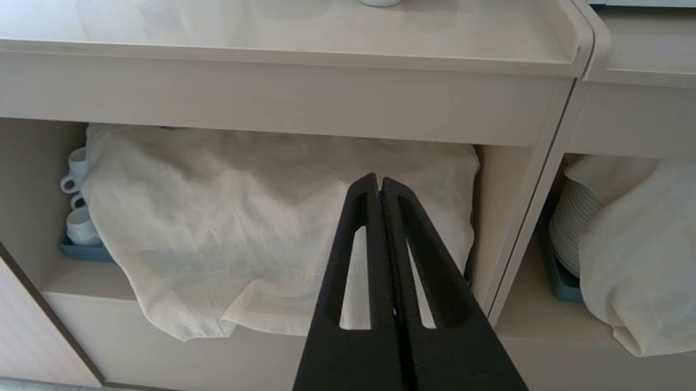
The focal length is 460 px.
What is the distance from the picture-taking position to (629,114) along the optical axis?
1.578 ft

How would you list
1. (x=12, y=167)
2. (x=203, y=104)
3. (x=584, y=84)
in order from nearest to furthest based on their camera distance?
(x=584, y=84) → (x=203, y=104) → (x=12, y=167)

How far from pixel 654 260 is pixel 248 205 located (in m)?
0.662

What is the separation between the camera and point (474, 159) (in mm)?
786

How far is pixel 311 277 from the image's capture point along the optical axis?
0.783 m

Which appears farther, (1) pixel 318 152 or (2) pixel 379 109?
(1) pixel 318 152

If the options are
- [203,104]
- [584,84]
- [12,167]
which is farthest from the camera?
[12,167]

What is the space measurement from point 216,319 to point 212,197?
22.2cm

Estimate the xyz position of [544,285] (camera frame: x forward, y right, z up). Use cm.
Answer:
(85.9, 36.9, -17.0)

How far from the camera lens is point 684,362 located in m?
0.770

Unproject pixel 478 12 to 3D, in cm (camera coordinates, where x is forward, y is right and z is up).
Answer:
(54.9, 15.5, 21.6)

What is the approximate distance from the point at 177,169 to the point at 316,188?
26.4cm

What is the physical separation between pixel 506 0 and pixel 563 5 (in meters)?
0.110

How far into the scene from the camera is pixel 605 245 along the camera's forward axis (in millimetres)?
723

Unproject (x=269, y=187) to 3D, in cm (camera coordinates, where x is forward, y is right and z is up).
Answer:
(76.0, -13.2, 1.4)

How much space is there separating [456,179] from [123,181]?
58.8 centimetres

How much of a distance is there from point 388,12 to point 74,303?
76.9 cm

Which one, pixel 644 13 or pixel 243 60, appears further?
pixel 644 13

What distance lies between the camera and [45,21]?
533mm

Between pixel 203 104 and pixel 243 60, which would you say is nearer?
pixel 243 60

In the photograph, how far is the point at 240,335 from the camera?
0.861 meters

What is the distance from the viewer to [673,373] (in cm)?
79.2

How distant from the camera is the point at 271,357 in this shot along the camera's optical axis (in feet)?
2.959
